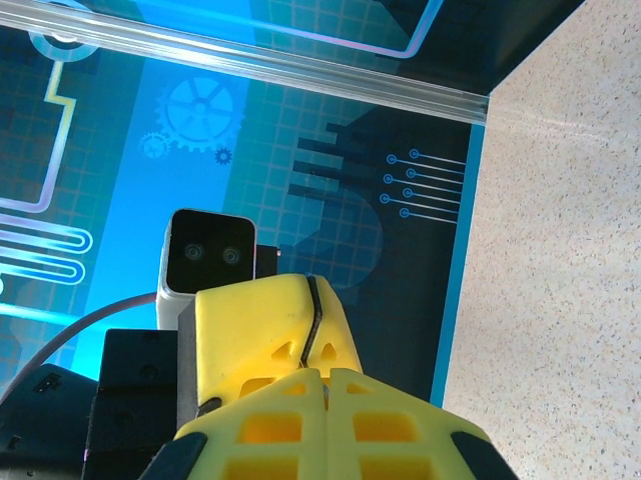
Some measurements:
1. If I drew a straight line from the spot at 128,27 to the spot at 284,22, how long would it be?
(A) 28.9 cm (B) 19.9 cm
A
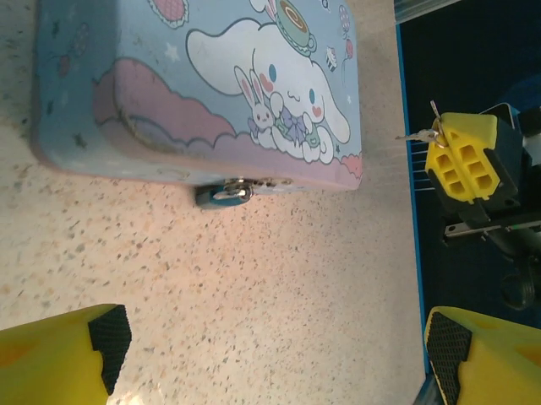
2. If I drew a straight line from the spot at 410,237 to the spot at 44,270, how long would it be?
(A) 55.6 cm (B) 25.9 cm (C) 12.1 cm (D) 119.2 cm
A
